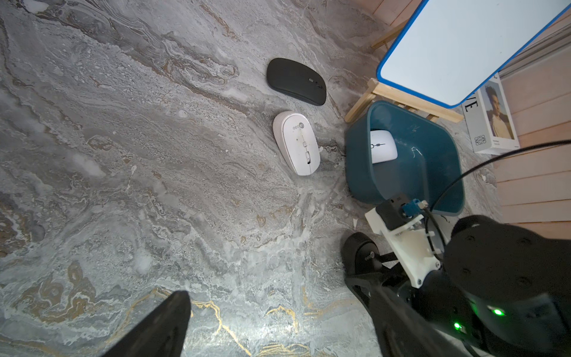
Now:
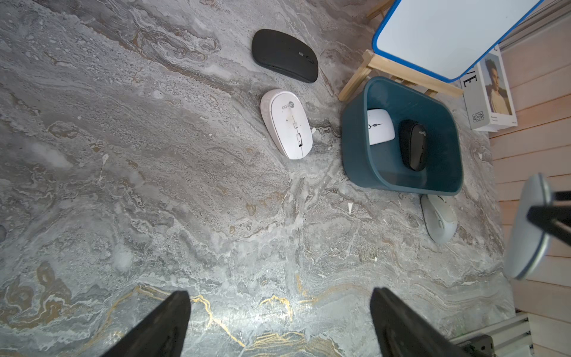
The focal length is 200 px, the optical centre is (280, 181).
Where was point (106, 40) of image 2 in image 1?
[141, 67]
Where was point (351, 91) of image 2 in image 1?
[357, 113]
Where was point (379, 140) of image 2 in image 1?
[382, 159]
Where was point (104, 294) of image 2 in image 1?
[124, 294]
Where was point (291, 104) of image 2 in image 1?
[301, 125]
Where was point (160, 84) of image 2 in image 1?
[185, 104]
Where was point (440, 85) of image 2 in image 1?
[441, 110]
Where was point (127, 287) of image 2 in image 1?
[145, 289]
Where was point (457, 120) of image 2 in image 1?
[459, 142]
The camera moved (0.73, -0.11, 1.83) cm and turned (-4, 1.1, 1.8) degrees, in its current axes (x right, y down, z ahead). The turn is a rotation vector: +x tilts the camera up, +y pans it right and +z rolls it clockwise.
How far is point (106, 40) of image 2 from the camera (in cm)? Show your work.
Same point in image 1: (141, 67)
Lens distortion: small, but non-square pixels can throw off triangulation
Depth by eye: about 21.9 cm
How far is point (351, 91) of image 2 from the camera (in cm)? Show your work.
Same point in image 1: (357, 113)
Lens distortion: small
Without the rotation = (357, 113) rotated by (4, -1.1, -1.8) degrees = (352, 95)
Shift in y = 95 - 91 = 4 px, too small to triangulate
Depth by eye: about 33.5 cm
